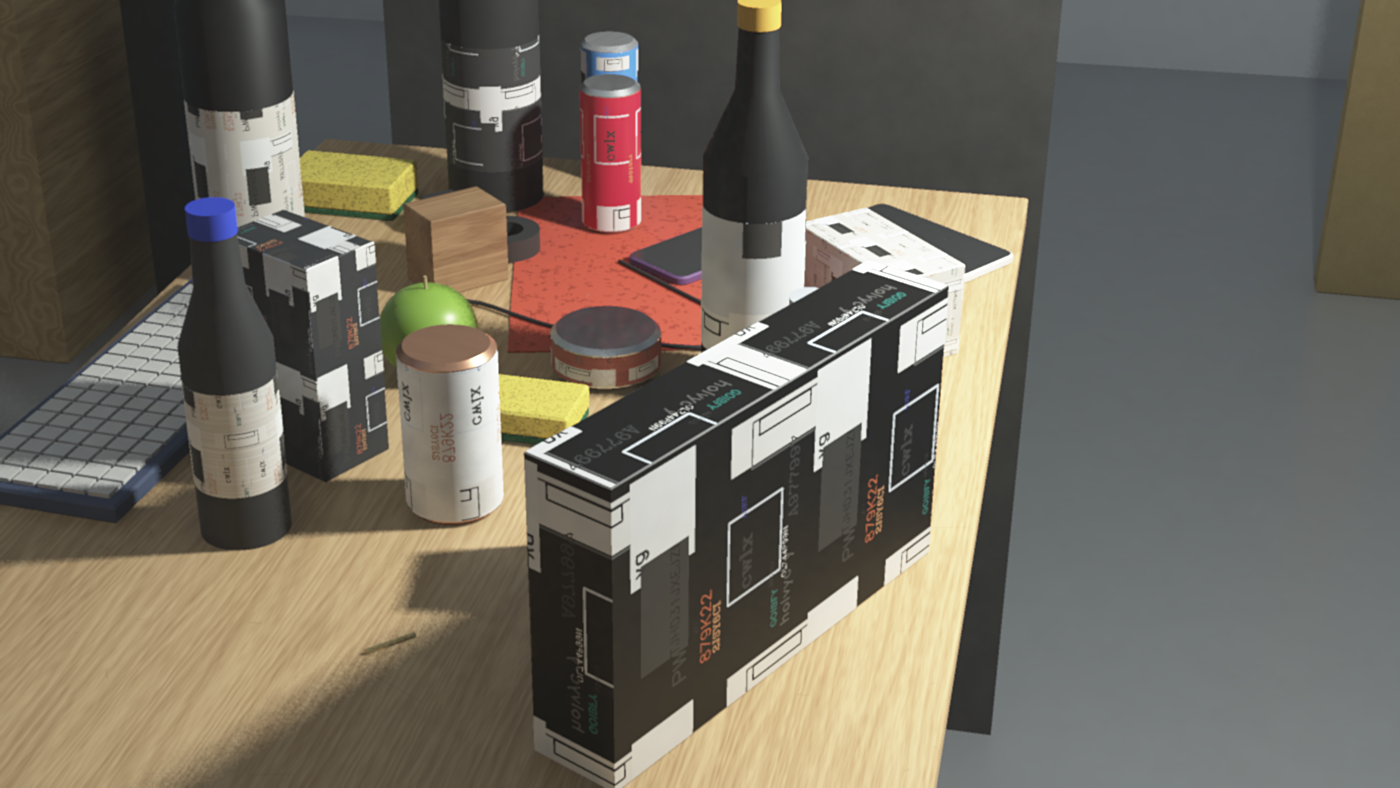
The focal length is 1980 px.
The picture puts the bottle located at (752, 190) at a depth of 4.6 ft.
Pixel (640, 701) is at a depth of 3.5 ft.
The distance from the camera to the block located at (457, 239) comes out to 5.4 ft.
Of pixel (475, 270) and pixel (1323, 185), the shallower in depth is pixel (475, 270).
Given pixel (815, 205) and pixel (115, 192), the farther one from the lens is pixel (115, 192).
